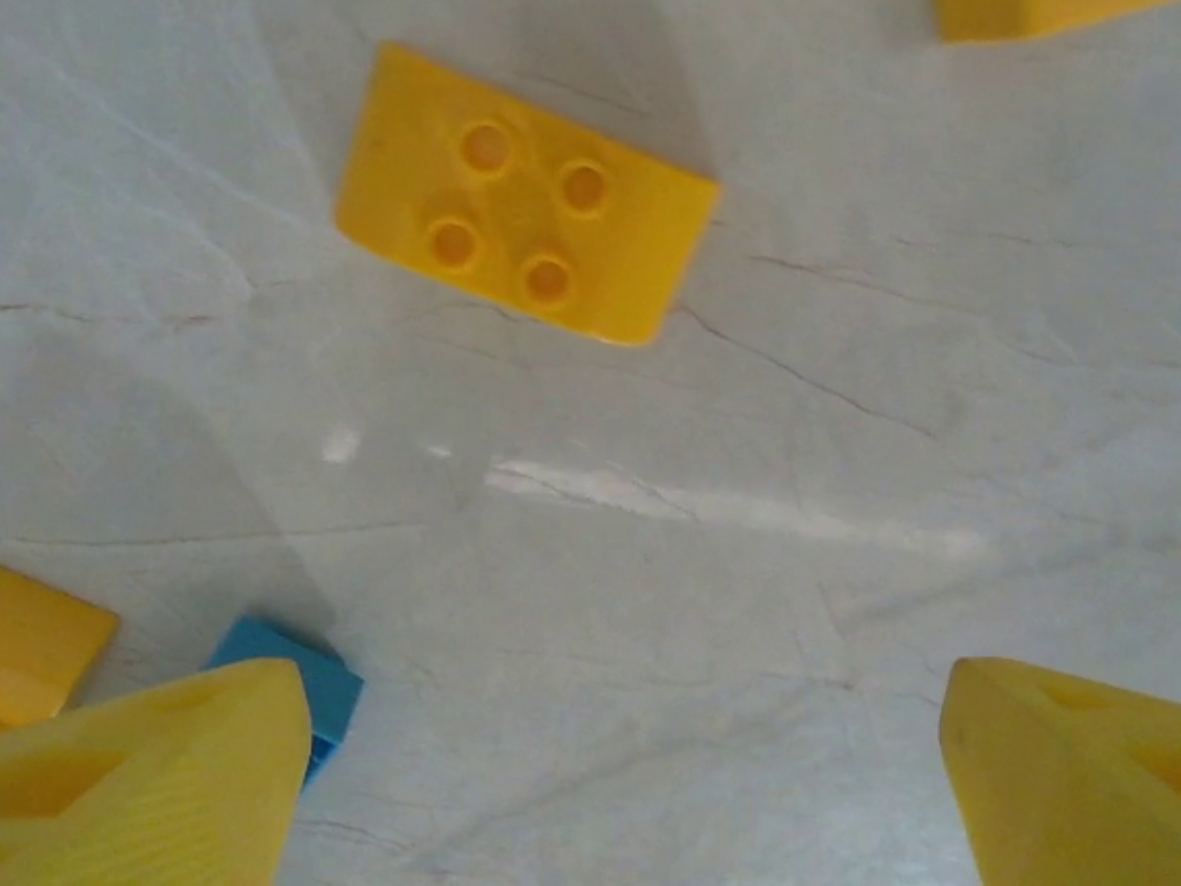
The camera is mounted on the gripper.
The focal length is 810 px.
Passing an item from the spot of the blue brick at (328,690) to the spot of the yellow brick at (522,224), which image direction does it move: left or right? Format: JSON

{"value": "right"}

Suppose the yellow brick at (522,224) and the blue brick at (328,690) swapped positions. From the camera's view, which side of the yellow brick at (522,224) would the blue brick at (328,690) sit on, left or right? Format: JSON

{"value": "right"}

